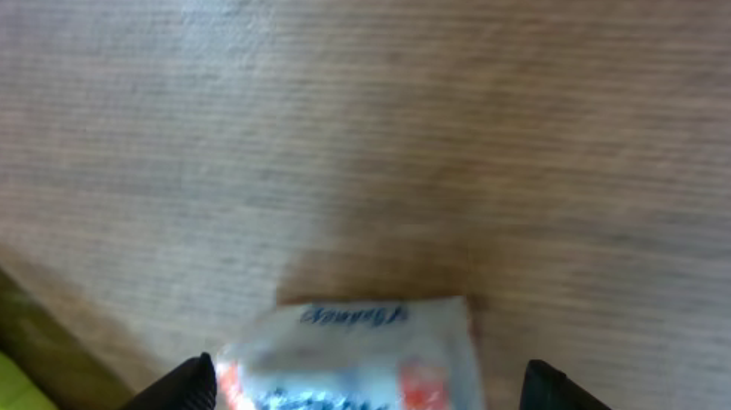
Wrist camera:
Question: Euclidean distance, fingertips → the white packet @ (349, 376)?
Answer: 0.003m

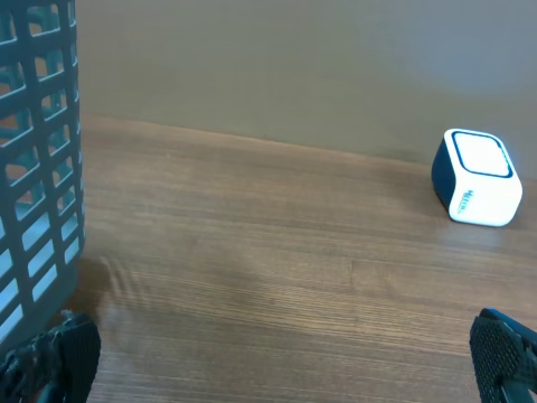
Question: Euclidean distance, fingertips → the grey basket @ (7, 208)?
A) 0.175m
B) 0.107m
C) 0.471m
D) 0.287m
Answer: A

